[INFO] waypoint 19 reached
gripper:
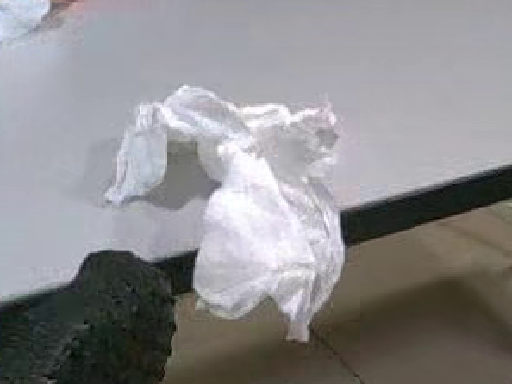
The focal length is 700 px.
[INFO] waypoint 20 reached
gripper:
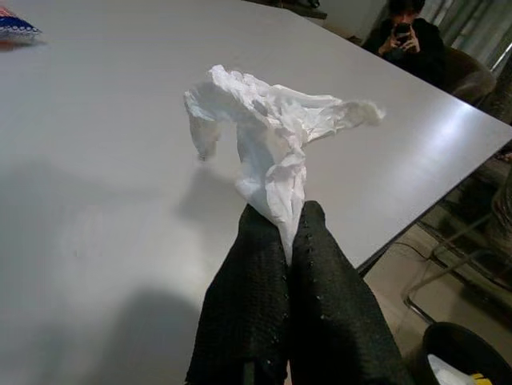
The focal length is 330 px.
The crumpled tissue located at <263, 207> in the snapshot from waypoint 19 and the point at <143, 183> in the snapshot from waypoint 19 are 64 mm apart.
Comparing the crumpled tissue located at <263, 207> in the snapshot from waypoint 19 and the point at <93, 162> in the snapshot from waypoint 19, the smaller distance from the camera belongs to the crumpled tissue located at <263, 207> in the snapshot from waypoint 19.
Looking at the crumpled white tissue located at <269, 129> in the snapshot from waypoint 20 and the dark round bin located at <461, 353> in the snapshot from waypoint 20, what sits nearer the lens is the crumpled white tissue.
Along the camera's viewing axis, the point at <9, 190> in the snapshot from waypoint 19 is 276 mm out.
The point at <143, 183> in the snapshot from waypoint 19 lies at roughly 263 mm from the camera.
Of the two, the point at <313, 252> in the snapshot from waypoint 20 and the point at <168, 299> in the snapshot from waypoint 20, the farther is the point at <168, 299> in the snapshot from waypoint 20.
